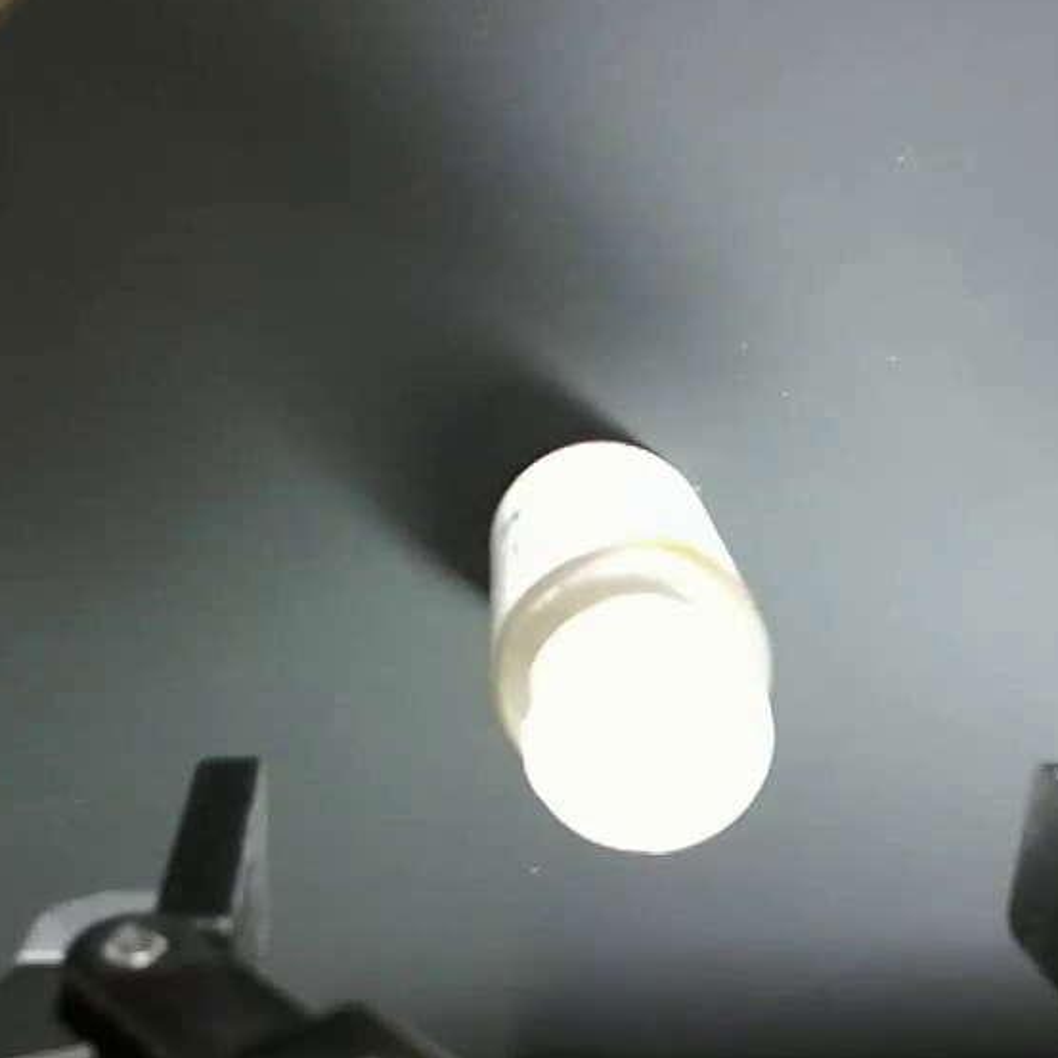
### Planning a pinch grasp: is the bottle narrower than the 30 mm finger gap? Return a boolean.
false

### How far away does the bottle sit from the point where this was shot? (in millimeters) Just the number.
243

